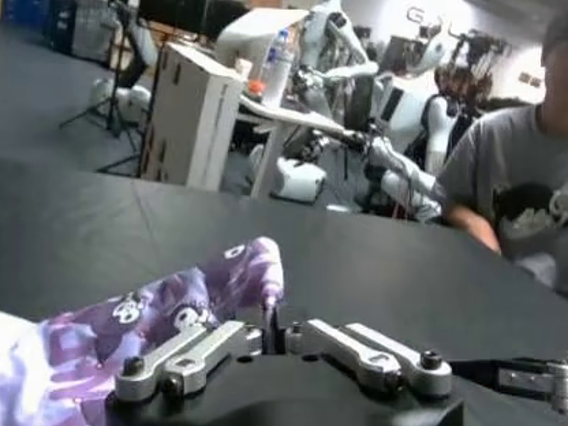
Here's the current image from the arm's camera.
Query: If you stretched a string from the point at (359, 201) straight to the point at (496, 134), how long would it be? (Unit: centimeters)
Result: It's about 240.8 cm.
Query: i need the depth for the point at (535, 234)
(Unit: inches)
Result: Estimated at 47.5 in.
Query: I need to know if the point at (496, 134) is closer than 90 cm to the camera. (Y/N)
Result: N
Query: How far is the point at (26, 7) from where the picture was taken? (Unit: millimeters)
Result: Looks like 6119 mm.
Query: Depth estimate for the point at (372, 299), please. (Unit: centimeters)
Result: It's about 54.3 cm away.
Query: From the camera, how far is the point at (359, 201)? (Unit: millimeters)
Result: I'd say 3669 mm.
